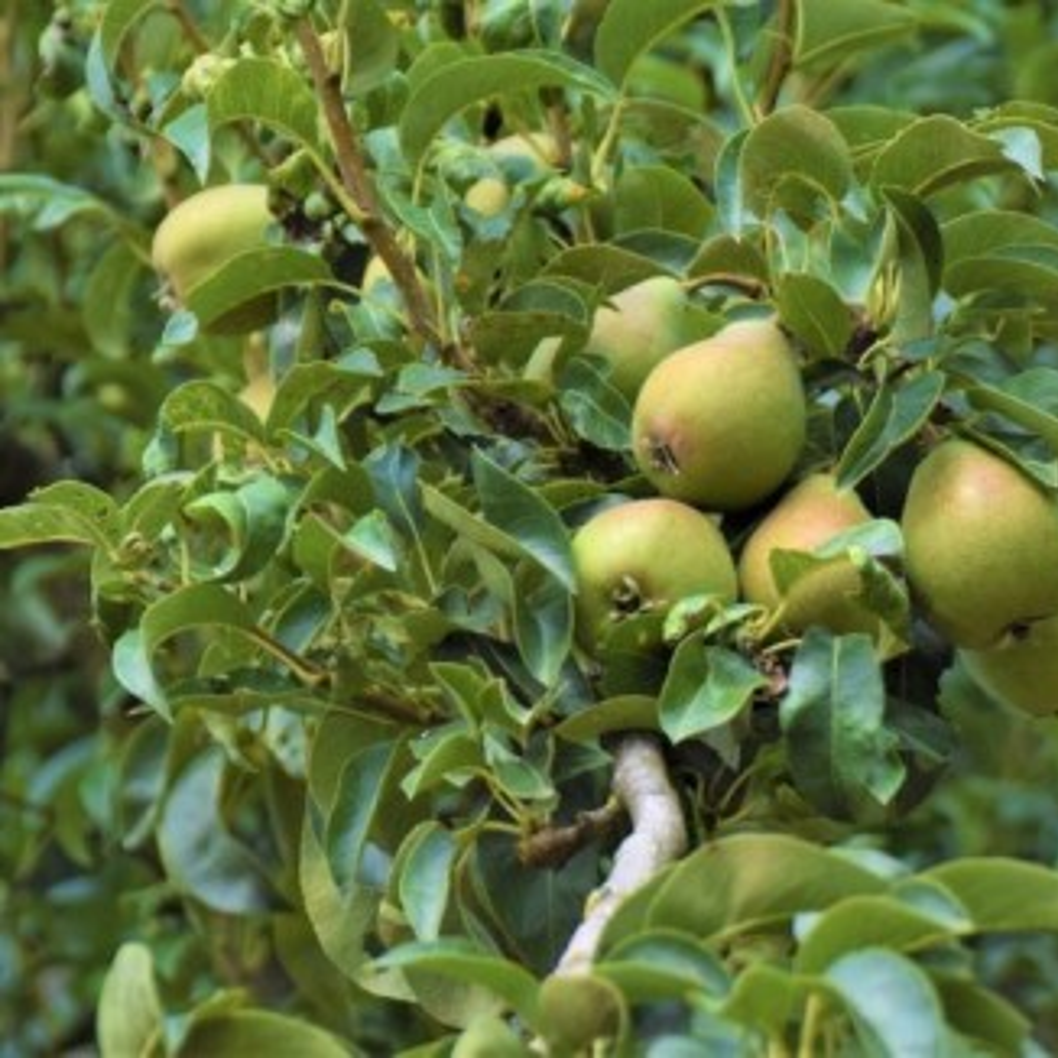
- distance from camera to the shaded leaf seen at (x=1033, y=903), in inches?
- 54.2 inches
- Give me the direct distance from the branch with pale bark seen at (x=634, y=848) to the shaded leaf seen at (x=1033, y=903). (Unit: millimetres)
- 185 millimetres
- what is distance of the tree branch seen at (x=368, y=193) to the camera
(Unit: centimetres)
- 170.0 centimetres
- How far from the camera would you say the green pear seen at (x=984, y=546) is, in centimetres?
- 159.4 centimetres
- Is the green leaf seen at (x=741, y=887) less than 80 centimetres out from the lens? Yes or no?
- No
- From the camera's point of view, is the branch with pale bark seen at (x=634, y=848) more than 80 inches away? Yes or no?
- No
